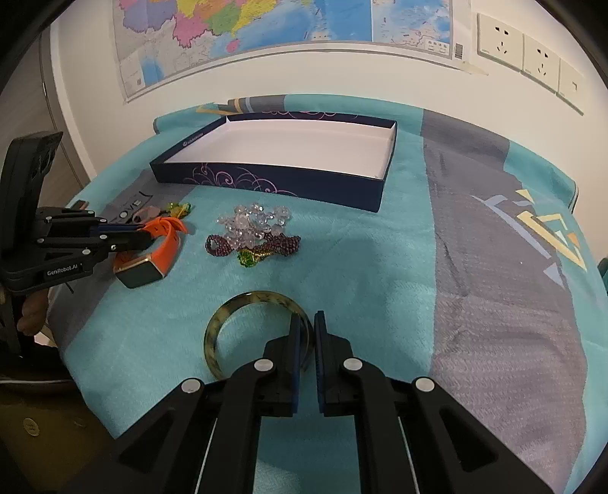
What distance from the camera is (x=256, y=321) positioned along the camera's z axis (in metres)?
0.133

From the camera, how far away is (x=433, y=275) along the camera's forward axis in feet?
0.465

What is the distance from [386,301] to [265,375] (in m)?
0.091

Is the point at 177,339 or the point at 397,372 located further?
the point at 177,339

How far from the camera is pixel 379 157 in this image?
0.250 m

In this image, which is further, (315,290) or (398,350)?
(315,290)

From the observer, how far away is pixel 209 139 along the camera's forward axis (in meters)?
0.334

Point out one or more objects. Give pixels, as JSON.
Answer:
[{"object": "green-brown bangle", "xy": [243, 312]}]

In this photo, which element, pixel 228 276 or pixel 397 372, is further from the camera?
pixel 228 276

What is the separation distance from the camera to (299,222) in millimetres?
185

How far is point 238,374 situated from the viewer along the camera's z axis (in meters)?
0.067

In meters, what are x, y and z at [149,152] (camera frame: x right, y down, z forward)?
(-0.336, -0.238, 0.376)

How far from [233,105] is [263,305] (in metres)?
0.470

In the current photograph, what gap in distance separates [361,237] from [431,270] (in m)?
0.057

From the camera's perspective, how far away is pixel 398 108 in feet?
1.007

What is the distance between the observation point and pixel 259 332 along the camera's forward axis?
5.04 inches

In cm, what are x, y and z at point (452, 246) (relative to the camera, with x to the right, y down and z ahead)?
(11.6, -1.3, 15.7)

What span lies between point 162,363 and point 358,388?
120mm
